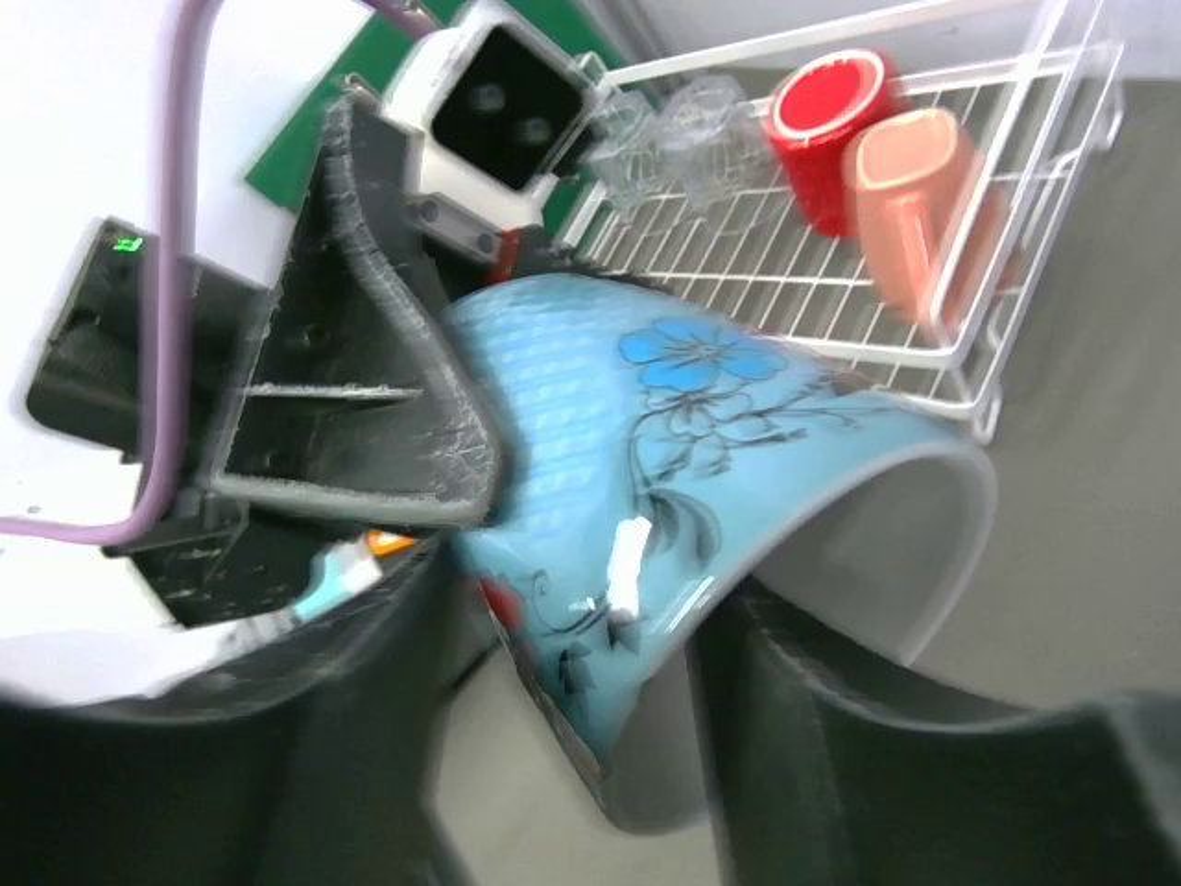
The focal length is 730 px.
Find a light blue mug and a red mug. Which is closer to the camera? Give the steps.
Light blue mug: at (694, 453), depth ~ 9.7 cm
Red mug: at (846, 91), depth ~ 44.0 cm
Depths: 9.7 < 44.0
Closer to the camera: light blue mug
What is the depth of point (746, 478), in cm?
9.1
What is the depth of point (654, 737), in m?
0.120
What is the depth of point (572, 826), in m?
0.466
